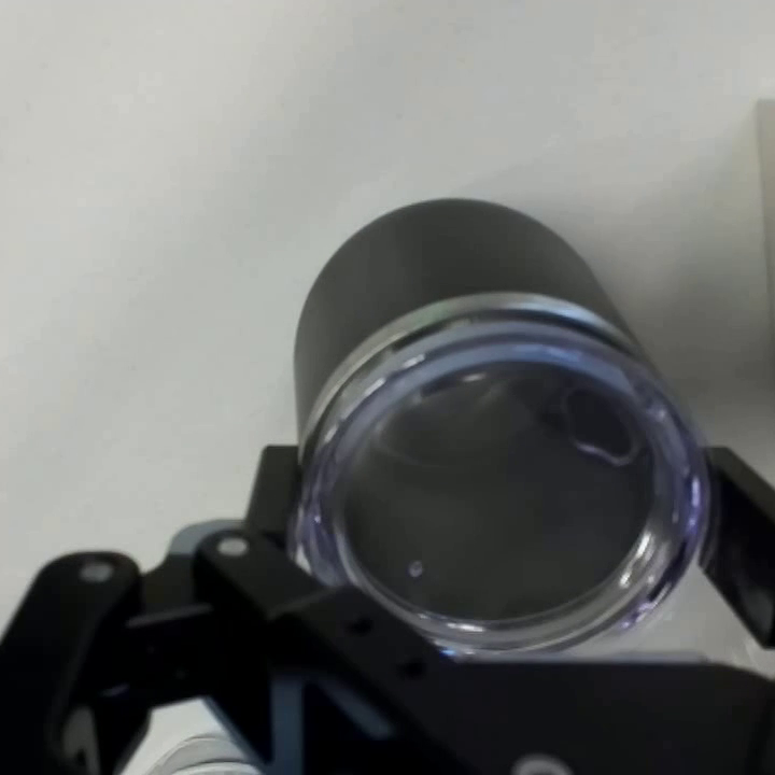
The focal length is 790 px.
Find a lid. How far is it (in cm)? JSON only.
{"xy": [505, 507], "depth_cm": 16.3}
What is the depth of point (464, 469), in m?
0.160
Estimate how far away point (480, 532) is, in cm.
16.5
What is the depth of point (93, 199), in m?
0.251
